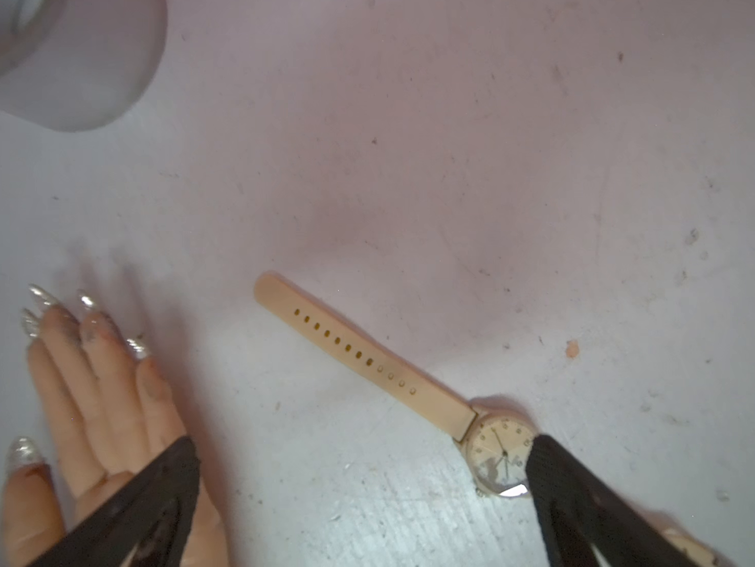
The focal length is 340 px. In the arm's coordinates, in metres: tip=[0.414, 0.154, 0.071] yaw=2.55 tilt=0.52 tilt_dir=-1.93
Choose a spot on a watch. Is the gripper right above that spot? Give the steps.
Watch: pixel (362, 356)
Where the gripper would land: (389, 387)
Offset right in the image ≈ -0.013 m
Offset up in the image ≈ 0.013 m
Image right, in the arm's axes = (cos(yaw), sin(yaw)) = (cos(2.55), sin(2.55)) = (-0.830, 0.558)
Image up, in the arm's axes = (-sin(yaw), cos(yaw)) = (-0.558, -0.830)
Move = offset right × image right + offset up × image up = -0.013 × (-0.830, 0.558) + 0.013 × (-0.558, -0.830) = (0.004, -0.018) m
Target = tip + move = (0.414, 0.154) + (0.004, -0.018) = (0.418, 0.136) m
Length of the move = √(0.004² + (-0.018)²) = 0.018 m
Lined up (within 0.02 m)? 0.018 < 0.02, so yes
